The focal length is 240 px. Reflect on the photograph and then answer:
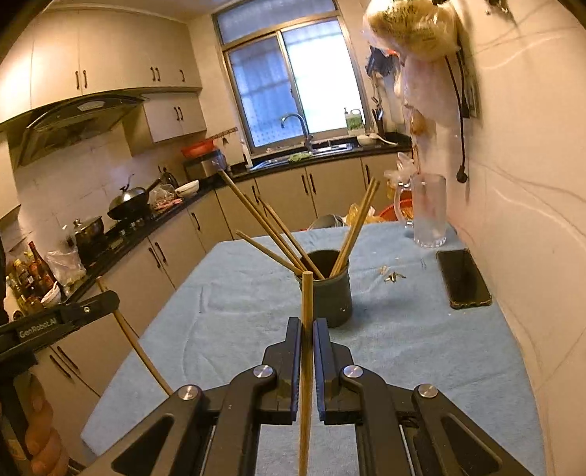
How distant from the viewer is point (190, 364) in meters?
0.35

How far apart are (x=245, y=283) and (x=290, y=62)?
2092 mm

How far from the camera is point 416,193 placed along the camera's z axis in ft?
1.48

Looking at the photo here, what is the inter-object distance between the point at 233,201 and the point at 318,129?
99.3 cm

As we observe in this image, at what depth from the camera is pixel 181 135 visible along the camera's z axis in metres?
1.76

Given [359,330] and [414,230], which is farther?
[414,230]

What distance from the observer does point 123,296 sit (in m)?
0.93

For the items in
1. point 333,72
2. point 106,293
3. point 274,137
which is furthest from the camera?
point 274,137

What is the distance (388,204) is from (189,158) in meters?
1.69

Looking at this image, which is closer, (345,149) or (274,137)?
(345,149)

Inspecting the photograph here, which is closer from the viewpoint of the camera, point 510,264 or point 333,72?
point 510,264

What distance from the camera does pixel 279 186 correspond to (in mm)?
1644

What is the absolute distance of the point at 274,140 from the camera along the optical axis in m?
2.17

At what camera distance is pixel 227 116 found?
2013mm

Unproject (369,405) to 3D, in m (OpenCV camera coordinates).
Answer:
(0.023, 0.049, 0.057)

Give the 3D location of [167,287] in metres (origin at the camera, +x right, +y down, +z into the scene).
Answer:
(-0.716, 0.265, 1.232)

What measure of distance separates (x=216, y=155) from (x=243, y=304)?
1541 mm

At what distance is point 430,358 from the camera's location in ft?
0.83

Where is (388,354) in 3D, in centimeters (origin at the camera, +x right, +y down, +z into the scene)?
(12.9, 15.6, 28.4)

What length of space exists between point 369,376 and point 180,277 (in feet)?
4.81

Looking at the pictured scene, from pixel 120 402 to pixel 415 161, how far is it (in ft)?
5.08

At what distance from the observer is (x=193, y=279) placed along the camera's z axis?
0.61 m

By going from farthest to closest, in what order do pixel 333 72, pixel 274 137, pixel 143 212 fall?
1. pixel 274 137
2. pixel 333 72
3. pixel 143 212
